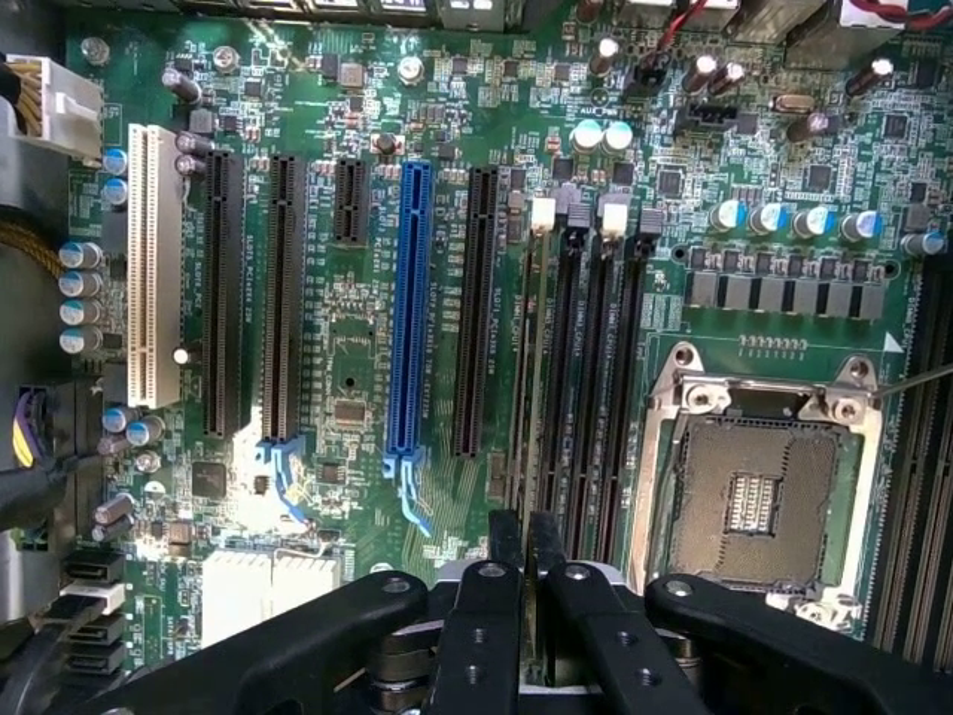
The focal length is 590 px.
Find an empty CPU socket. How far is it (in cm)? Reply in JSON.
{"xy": [760, 492], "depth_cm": 19.3}
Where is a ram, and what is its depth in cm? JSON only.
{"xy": [523, 373], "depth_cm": 19.1}
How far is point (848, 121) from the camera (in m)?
0.18
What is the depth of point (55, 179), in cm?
18.9
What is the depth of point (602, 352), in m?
0.19
